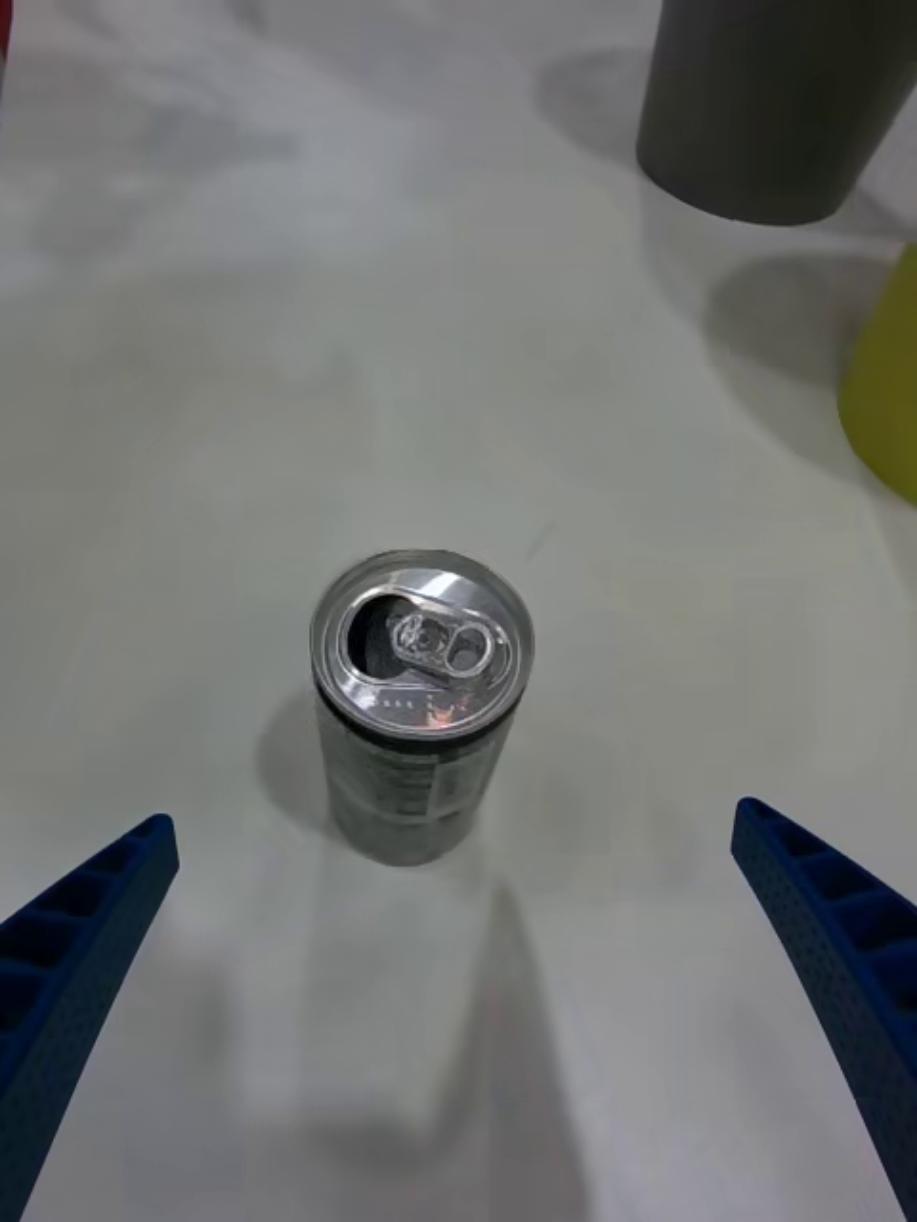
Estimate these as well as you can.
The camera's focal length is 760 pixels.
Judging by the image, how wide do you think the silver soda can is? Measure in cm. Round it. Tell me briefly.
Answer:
Edge to edge, the silver soda can spans 5 centimetres.
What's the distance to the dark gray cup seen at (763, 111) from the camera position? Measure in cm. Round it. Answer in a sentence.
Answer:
Relative to the camera, the dark gray cup seen at (763, 111) sits at a depth of 45 centimetres.
